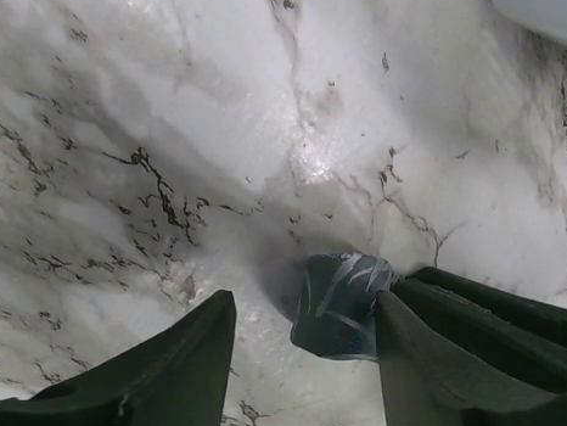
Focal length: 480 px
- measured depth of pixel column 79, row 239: 6.0 inches
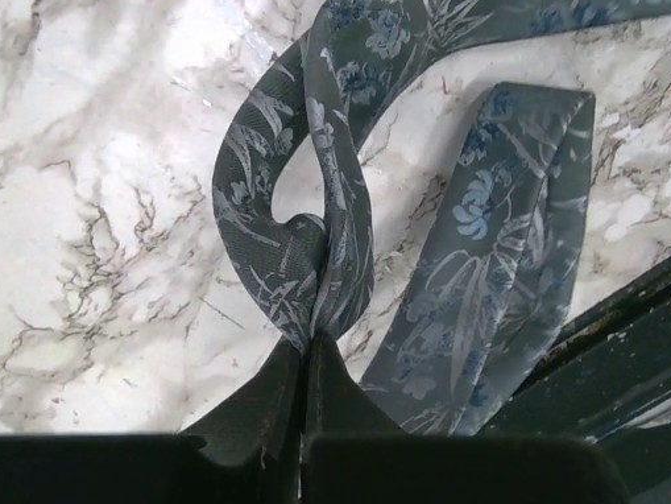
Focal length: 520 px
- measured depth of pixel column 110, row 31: 9.3 inches
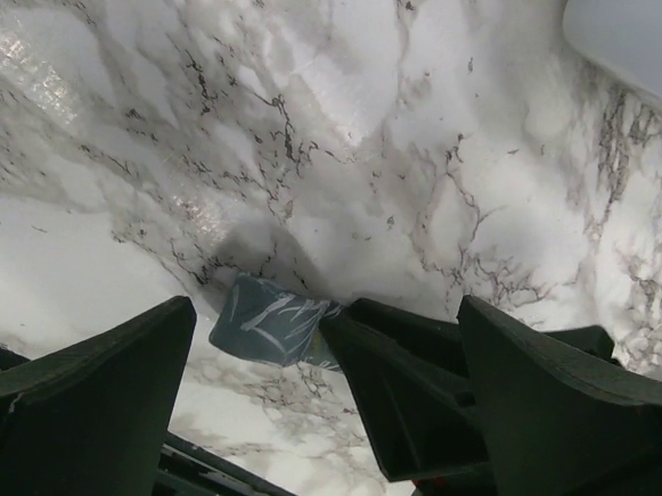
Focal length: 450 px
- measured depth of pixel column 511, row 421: 4.0 inches
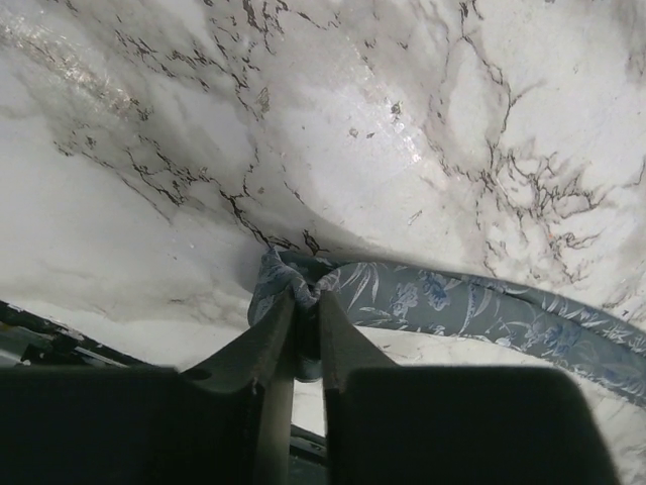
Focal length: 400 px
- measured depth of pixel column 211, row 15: 5.1 inches
